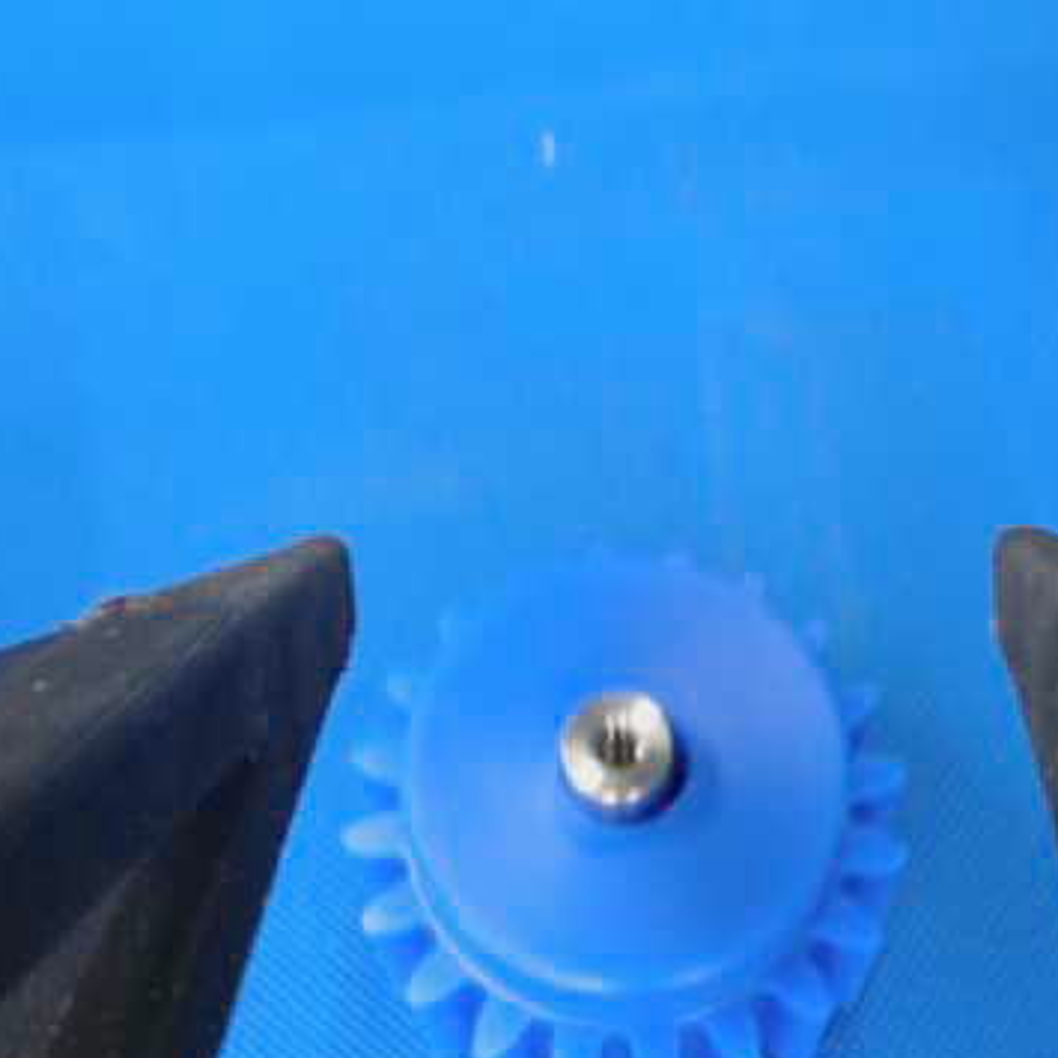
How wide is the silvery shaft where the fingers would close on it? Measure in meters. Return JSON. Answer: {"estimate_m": 0.012}
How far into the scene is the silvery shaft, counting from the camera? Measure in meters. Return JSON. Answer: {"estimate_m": 0.204}
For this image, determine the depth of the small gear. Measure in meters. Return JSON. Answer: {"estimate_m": 0.202}
